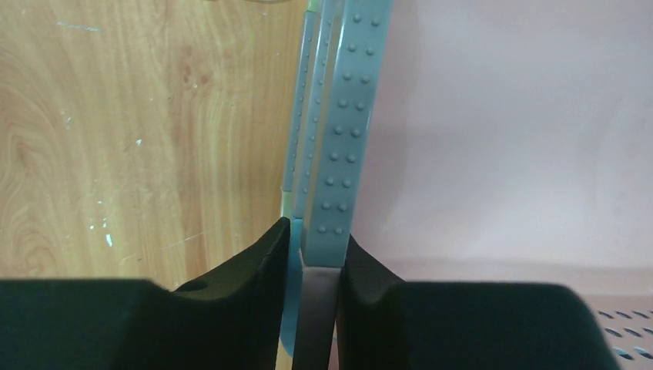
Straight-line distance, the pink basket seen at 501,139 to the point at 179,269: 27.1 centimetres.
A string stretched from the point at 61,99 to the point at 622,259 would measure 50.1 centimetres.
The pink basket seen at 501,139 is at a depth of 27.1 centimetres.
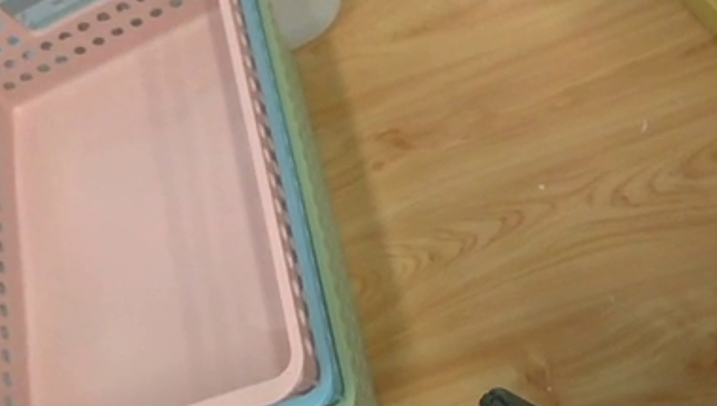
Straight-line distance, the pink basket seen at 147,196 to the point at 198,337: 10.3 centimetres.
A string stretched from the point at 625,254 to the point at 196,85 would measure 27.2 centimetres.
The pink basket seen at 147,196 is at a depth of 49.5 centimetres.
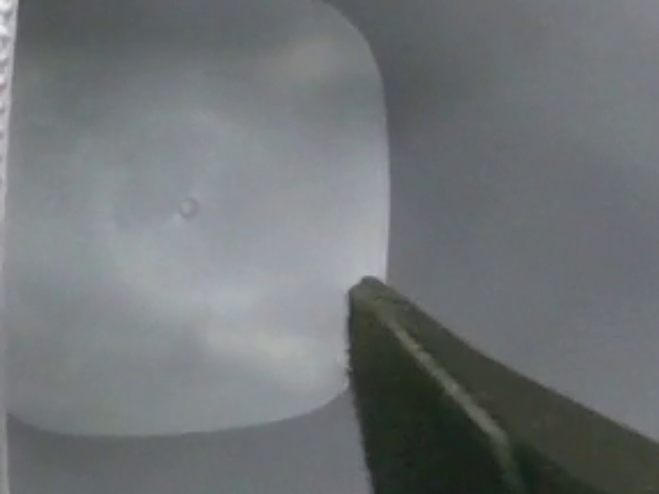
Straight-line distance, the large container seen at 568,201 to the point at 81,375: 20.9 centimetres.
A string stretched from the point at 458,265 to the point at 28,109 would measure 19.3 centimetres.
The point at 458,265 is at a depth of 43.6 centimetres.
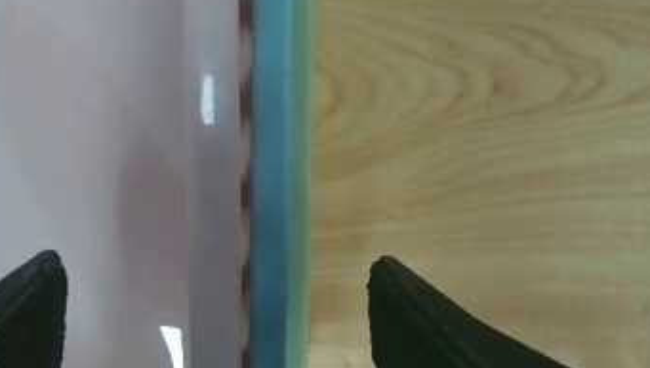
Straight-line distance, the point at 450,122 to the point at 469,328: 13.4 centimetres.
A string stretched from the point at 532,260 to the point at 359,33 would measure 8.2 centimetres.
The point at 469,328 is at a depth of 11.1 centimetres.
